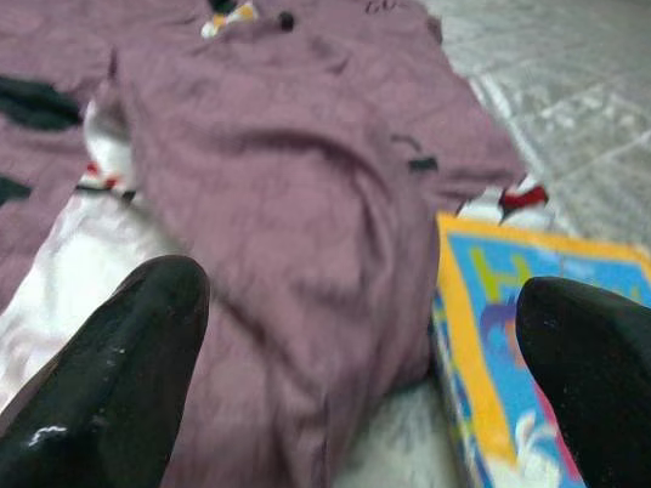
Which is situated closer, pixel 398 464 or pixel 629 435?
pixel 629 435

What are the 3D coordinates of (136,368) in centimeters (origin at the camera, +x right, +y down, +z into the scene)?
(-2.5, 1.7, 6.5)

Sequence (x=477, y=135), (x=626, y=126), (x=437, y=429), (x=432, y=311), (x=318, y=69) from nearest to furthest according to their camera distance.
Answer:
(x=437, y=429) → (x=432, y=311) → (x=477, y=135) → (x=318, y=69) → (x=626, y=126)

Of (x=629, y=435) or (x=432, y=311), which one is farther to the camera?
(x=432, y=311)

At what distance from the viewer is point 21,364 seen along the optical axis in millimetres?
155

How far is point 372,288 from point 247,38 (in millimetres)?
407

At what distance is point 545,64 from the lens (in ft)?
2.23

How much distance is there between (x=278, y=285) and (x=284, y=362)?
24 mm

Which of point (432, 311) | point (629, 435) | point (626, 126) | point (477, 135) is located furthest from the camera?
point (626, 126)

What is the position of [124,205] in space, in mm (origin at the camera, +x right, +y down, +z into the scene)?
(-83, -16, 206)

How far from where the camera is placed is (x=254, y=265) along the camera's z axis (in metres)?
0.16

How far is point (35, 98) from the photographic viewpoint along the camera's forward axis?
343 millimetres

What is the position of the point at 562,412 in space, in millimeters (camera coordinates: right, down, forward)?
(42, 29, 85)

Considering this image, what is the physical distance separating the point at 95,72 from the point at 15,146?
13.3 cm

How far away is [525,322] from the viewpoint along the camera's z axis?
100mm

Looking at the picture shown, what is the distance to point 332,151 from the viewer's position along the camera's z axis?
0.635 feet

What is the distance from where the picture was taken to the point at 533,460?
188 millimetres

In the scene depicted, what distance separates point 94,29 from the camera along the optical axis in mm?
479

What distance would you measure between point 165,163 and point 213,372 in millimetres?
89

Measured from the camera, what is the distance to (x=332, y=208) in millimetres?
173

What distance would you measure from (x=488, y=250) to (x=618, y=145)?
1.048 ft

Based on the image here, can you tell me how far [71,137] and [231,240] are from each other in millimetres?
210

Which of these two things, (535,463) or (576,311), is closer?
(576,311)
